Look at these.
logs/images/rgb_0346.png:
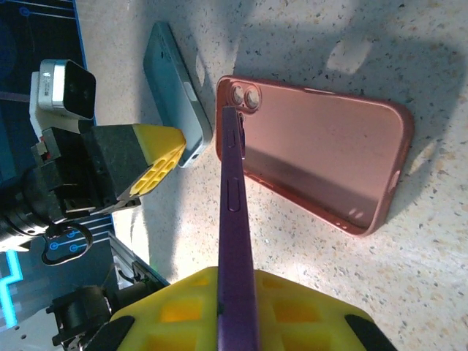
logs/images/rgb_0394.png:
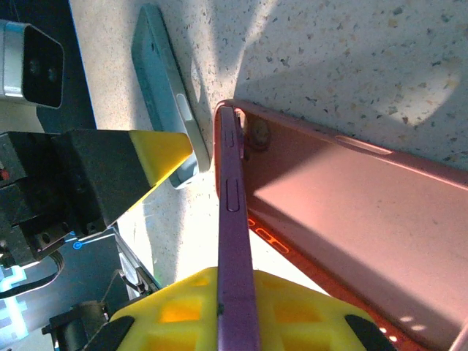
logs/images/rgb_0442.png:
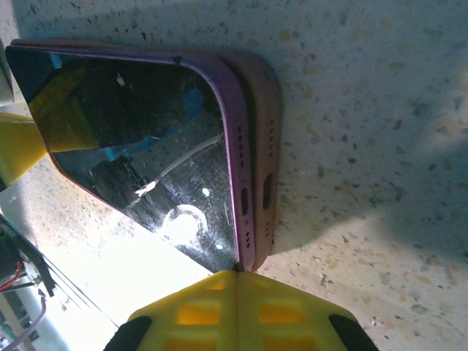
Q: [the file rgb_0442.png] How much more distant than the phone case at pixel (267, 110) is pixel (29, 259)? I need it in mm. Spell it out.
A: three hundred one millimetres
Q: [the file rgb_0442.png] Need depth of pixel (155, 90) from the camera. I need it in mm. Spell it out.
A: eighty-one millimetres
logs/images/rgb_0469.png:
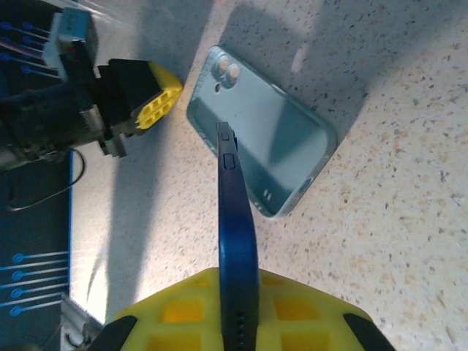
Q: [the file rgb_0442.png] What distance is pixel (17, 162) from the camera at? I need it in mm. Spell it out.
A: one hundred fifty-three millimetres
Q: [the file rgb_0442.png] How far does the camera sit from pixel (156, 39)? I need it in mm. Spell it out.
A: ninety-four millimetres
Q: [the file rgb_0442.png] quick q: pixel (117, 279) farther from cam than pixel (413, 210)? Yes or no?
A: yes
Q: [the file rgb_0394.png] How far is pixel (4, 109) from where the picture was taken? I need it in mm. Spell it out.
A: one hundred sixty-two millimetres
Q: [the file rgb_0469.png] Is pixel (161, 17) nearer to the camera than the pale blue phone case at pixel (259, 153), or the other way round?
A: the pale blue phone case at pixel (259, 153)
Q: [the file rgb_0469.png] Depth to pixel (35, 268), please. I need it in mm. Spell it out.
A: six hundred forty-one millimetres
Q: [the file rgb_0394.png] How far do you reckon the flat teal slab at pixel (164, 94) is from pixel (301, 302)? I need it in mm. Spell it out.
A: two hundred twenty-four millimetres
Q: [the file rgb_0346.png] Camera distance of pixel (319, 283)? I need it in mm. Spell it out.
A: one hundred ninety-nine millimetres
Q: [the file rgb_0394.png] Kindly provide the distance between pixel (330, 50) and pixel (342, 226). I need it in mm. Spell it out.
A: seventy-three millimetres
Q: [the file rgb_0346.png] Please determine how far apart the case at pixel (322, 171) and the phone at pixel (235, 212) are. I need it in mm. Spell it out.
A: one hundred three millimetres
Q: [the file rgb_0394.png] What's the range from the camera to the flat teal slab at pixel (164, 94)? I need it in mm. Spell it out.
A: two hundred fifty-three millimetres
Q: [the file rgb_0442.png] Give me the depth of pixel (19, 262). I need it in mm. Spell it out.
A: four hundred three millimetres
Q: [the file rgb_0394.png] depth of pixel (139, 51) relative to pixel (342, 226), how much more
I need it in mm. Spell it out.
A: one hundred fifty-one millimetres
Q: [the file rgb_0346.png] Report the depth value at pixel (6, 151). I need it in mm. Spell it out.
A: six hundred twenty millimetres
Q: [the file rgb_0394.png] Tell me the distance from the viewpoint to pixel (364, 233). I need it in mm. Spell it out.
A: one hundred fifteen millimetres
